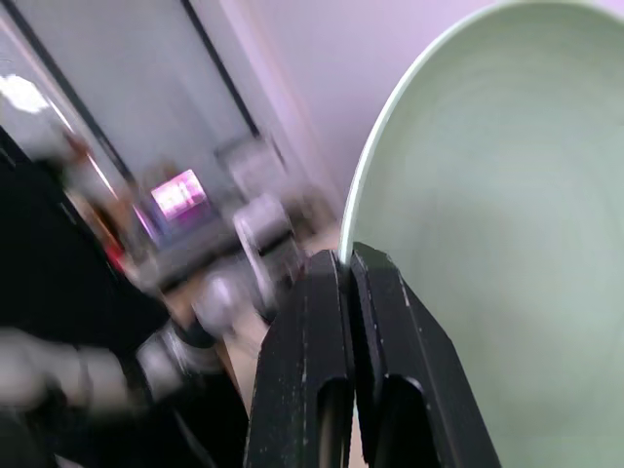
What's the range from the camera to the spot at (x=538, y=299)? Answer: 12.9cm.
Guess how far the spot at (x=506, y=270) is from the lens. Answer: 12.7cm.
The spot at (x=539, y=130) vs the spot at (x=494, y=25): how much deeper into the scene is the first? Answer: 2.5cm.
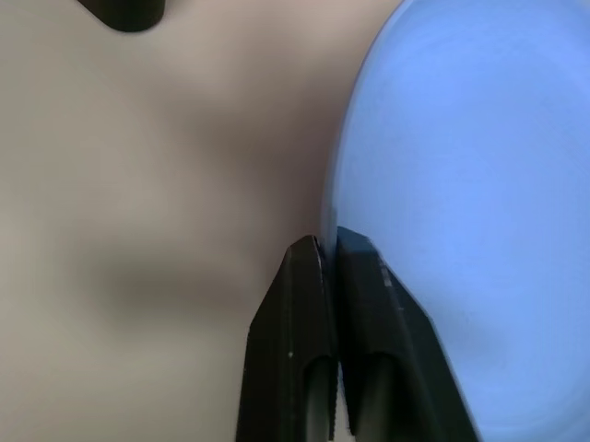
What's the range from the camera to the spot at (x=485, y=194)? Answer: 12.7cm.
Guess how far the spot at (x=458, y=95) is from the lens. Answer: 12.6cm.
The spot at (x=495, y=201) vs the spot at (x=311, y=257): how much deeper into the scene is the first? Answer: 5.1cm.
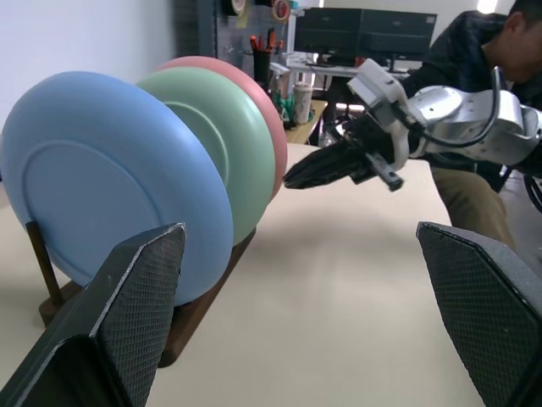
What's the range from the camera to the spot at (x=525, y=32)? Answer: 87.8cm.
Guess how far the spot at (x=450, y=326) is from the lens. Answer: 8.3cm.
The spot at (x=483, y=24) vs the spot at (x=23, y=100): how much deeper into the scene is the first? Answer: 72.1cm.
